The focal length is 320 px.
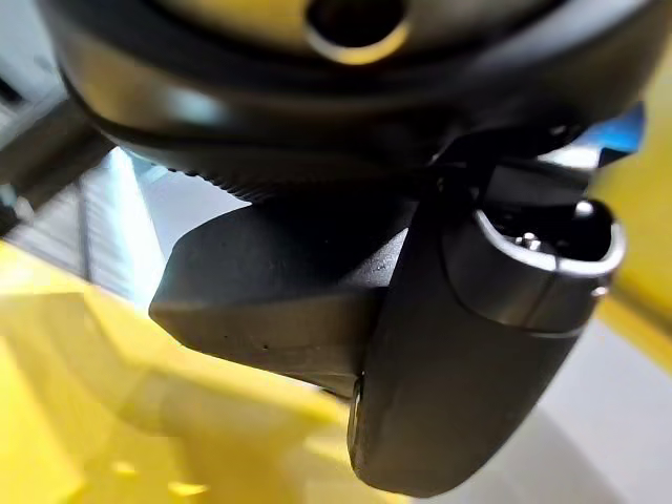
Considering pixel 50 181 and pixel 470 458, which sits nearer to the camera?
pixel 470 458

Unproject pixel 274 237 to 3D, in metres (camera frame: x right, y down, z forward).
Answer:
(-0.023, -0.008, 0.094)

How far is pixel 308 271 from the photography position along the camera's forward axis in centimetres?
8.6

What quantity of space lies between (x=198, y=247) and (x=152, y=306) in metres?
0.028

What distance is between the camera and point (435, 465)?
0.081 metres

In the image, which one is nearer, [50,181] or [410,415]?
[410,415]

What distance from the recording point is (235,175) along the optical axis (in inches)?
2.47

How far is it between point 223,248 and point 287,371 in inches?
1.79

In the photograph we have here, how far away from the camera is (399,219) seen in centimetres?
7.7

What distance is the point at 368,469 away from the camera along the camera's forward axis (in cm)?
9.3

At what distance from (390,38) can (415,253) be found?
37mm

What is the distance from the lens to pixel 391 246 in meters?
0.076

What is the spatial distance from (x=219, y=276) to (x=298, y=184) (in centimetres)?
4.9

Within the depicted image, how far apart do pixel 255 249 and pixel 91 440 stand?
129 millimetres

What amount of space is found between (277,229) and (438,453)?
72mm

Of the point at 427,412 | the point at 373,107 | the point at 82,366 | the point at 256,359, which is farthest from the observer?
the point at 82,366

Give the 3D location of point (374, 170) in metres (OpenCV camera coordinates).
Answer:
(0.004, -0.017, 0.058)

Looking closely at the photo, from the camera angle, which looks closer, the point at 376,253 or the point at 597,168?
the point at 597,168

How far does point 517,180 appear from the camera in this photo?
2.19 inches

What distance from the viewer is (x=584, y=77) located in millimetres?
45

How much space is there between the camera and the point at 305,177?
0.062 meters

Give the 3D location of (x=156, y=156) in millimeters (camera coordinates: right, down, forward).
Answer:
(-39, -21, 63)

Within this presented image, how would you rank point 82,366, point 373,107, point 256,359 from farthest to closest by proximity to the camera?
point 82,366 > point 256,359 > point 373,107
